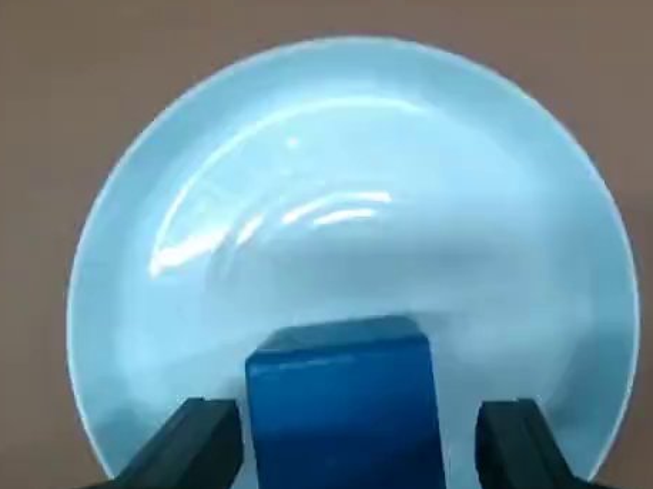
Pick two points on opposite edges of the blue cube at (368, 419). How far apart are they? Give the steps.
True size ≈ 5.0 cm
Edge pixels: (251, 435), (436, 411)
Size in pixels = sqrt((436 - 251)^2 + (435 - 411)^2) = 187 px
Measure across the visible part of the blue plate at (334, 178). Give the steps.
True size ≈ 18.6 cm
Edge pixels: (102, 190), (624, 405)
Size in pixels = sqrt((624 - 102)^2 + (405 - 190)^2) = 565 px
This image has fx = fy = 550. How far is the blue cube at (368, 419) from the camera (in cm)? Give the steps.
Depth = focal length * true size / size in pixels = 550 * 5.0 / 187 = 14.7 cm
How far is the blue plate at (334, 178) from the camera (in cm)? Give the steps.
Depth = focal length * true size / size in pixels = 550 * 18.6 / 565 = 18.1 cm
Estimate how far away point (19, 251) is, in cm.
19.0
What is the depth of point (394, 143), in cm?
19.6
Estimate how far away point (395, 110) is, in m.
0.20
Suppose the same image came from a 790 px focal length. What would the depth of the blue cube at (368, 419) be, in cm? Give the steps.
Depth = focal length * true size / size in pixels = 790 * 5.0 / 187 = 21.1 cm
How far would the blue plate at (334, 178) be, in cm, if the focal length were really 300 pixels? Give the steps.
Depth = focal length * true size / size in pixels = 300 * 18.6 / 565 = 9.9 cm
